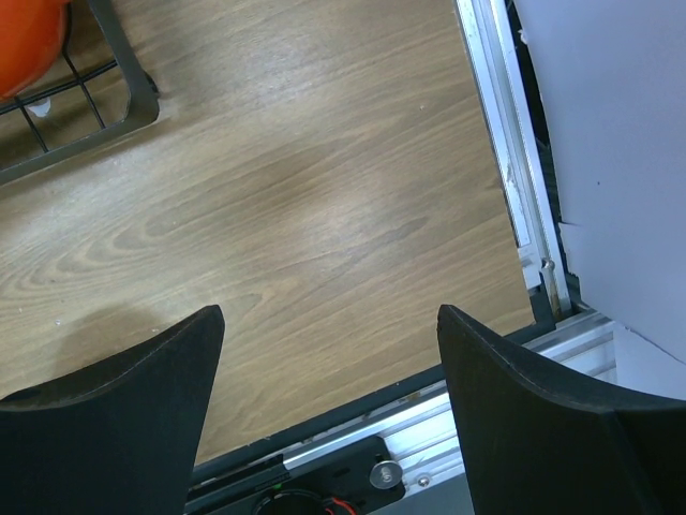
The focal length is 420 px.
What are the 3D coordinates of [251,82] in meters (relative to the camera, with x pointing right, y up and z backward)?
(-0.061, 0.115, -0.270)

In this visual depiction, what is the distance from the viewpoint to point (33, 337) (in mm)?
297

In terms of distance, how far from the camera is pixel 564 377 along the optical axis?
0.083m

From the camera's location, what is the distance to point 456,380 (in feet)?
0.410

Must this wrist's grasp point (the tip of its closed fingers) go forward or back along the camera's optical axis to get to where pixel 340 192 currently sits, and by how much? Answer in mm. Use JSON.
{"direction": "forward", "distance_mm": 150}

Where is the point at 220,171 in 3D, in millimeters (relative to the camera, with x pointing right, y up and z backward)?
(-85, 60, -283)

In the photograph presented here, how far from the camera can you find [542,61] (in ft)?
1.067

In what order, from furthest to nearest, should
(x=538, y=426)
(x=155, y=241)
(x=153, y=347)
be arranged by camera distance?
(x=155, y=241)
(x=153, y=347)
(x=538, y=426)

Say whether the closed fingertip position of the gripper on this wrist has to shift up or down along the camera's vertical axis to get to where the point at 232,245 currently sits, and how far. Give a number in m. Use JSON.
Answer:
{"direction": "up", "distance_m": 0.030}

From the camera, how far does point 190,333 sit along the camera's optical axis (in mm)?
120

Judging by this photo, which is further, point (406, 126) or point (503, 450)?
point (406, 126)

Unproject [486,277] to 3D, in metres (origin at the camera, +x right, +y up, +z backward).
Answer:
(0.112, -0.014, -0.335)

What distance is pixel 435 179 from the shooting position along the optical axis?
1.006 ft

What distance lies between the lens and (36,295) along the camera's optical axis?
28.9 centimetres

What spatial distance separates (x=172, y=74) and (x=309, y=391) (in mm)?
250

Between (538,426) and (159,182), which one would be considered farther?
(159,182)

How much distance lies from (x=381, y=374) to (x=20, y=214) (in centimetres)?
28.3

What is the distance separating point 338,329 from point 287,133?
5.94 inches

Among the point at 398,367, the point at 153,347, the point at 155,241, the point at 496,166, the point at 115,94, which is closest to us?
the point at 153,347

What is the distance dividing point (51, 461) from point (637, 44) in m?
0.314

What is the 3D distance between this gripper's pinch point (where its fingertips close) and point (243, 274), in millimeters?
172

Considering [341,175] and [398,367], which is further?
[398,367]

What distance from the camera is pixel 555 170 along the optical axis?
362mm

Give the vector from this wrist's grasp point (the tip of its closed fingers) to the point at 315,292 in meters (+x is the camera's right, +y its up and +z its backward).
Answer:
(-0.017, -0.005, -0.169)

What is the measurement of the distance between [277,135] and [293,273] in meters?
0.098

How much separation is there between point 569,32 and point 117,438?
345 mm

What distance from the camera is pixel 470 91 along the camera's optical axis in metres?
0.292
